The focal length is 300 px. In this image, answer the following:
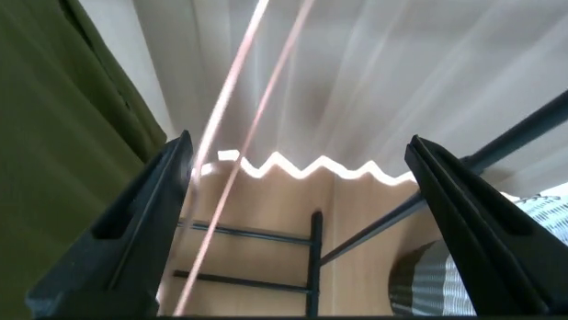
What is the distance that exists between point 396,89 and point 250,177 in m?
0.568

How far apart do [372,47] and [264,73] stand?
0.781 feet

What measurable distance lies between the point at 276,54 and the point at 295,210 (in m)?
0.578

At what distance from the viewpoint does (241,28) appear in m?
0.562

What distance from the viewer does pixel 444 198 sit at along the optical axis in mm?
139

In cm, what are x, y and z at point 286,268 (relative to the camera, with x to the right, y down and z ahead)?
(0.8, 35.2, 96.3)

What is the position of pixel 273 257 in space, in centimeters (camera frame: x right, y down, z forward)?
(-3.3, 31.9, 97.0)

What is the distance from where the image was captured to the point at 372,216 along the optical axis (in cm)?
107.6

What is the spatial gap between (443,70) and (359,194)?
1.811 ft

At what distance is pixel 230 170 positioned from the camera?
3.458 feet

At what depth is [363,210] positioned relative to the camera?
1077mm

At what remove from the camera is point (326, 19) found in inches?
21.20

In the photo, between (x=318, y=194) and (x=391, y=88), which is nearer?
(x=391, y=88)

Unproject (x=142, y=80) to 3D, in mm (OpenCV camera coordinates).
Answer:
(-332, -187, 695)

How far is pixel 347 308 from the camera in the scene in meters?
0.956

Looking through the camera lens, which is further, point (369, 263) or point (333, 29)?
point (369, 263)

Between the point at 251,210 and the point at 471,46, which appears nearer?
the point at 471,46

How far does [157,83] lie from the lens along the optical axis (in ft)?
2.310

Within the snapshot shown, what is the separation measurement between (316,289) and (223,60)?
2.406 feet

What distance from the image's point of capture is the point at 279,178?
1.074 m

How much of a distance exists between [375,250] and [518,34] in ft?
2.427
